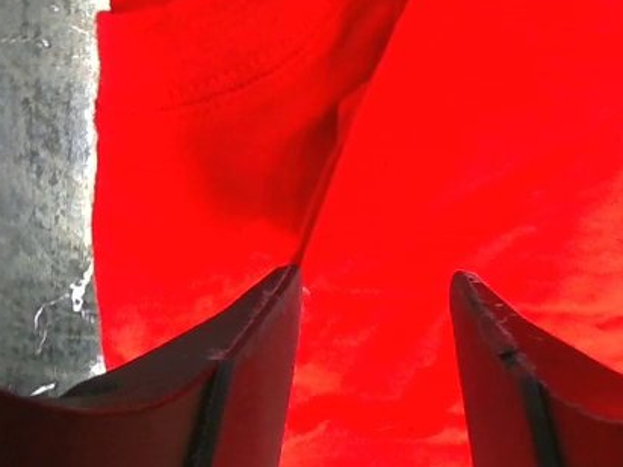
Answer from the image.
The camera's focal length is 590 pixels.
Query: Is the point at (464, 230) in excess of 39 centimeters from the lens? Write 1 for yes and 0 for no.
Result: 0
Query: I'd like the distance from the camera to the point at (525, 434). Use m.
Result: 0.078 meters
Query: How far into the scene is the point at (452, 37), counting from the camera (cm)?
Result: 13.8 centimeters
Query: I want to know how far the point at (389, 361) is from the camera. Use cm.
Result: 20.0 centimeters
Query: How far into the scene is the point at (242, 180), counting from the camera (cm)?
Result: 15.2 centimeters
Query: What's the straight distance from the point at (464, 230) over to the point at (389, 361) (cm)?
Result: 5.5 centimeters
